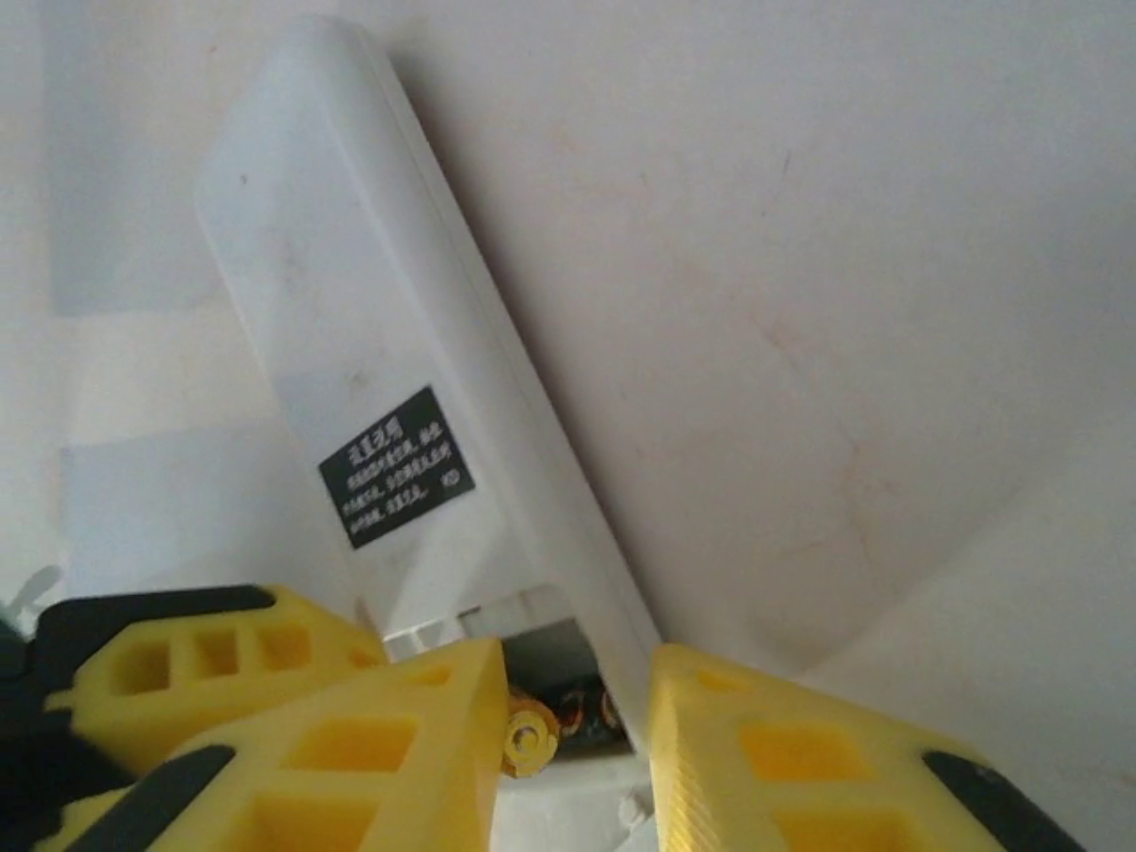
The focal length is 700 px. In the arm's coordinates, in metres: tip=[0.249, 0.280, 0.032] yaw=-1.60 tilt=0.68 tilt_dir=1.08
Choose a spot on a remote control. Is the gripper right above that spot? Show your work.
Remote control: at (375, 339)
Going straight down, the gripper lands at: (599, 657)
Offset right in the picture ≈ -0.042 m
Offset up in the picture ≈ 0.044 m
Picture right, in the arm's axes = (cos(yaw), sin(yaw)) = (cos(-1.60), sin(-1.60)) = (-0.029, -1.000)
Picture up, in the arm's axes = (-sin(yaw), cos(yaw)) = (1.000, -0.029)
Move = offset right · picture right + offset up · picture up = -0.042 · (-0.029, -1.000) + 0.044 · (1.000, -0.029) = (0.045, 0.041) m
Goal = tip + move = (0.249, 0.280) + (0.045, 0.041) = (0.294, 0.321) m
Distance to move = √(0.045² + 0.041²) = 0.061 m
Lined up (within 0.02 m)? 0.061 ≥ 0.02, so no
